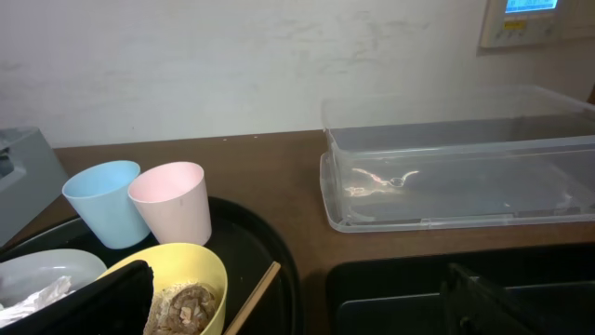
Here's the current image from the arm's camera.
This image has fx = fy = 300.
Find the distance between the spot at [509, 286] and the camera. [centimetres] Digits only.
26.6
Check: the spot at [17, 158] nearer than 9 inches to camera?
No.
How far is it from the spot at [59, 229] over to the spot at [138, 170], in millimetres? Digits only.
137
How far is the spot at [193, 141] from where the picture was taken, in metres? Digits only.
0.622
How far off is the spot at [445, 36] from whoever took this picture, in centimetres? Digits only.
54.7
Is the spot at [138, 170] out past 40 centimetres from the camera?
No.
